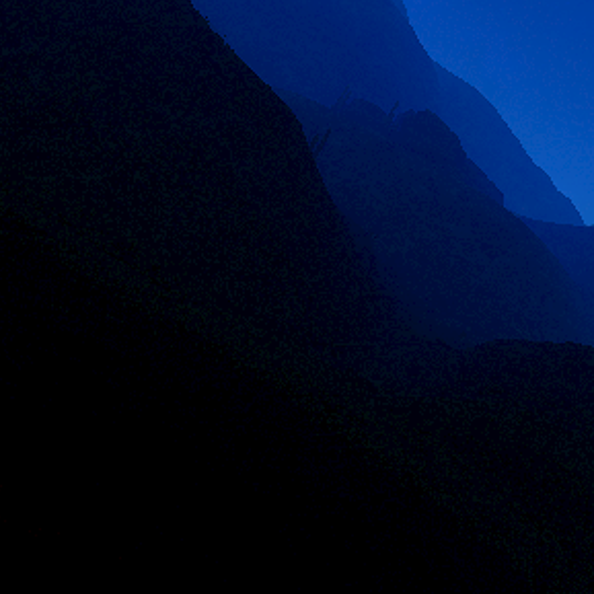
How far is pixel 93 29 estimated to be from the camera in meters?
27.6

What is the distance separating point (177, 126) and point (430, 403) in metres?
14.8

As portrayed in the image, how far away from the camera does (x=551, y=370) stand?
28858 millimetres

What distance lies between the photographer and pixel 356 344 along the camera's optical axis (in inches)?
1204

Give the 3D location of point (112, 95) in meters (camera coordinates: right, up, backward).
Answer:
(-7.47, 8.13, -25.30)

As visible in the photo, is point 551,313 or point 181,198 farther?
point 551,313

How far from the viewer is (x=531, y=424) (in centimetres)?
2248

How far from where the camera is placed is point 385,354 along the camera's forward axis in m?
34.4

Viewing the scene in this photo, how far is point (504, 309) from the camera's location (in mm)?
57301

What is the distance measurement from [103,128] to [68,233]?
367 inches

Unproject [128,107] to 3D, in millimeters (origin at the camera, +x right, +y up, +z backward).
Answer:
(-6833, 7661, -25476)

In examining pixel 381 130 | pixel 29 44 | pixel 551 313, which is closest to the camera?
pixel 29 44

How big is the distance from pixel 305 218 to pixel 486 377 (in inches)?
406

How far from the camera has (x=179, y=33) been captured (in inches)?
1254

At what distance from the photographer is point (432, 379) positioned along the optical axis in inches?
1243

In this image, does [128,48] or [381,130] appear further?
[381,130]

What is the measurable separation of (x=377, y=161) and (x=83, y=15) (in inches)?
1537

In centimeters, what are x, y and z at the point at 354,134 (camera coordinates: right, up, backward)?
(561, 1634, -6482)

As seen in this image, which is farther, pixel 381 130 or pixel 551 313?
pixel 381 130

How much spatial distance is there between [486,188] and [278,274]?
185 ft

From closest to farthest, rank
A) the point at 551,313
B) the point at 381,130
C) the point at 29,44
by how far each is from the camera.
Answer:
the point at 29,44 → the point at 551,313 → the point at 381,130

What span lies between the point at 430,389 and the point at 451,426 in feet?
26.4

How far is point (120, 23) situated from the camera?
28785 millimetres
